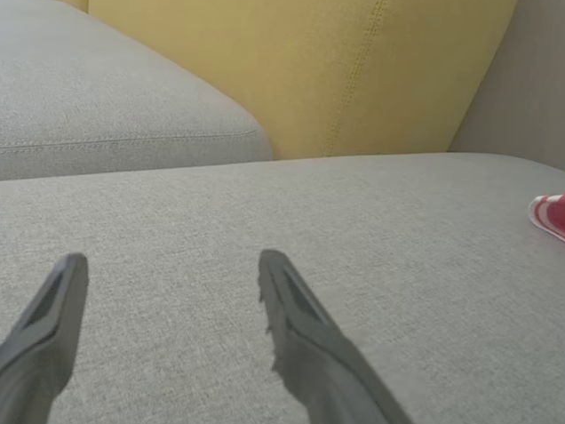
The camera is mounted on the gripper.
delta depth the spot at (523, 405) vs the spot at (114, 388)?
About 5.8 cm.
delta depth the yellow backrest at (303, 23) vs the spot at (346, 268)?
About 37.9 cm.
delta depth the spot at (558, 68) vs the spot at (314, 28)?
About 10.1 cm.
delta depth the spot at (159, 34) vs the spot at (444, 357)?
About 72.2 cm.
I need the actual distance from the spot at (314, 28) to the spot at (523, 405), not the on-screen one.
About 54.1 cm.
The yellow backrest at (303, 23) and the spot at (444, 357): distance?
About 53.9 cm.
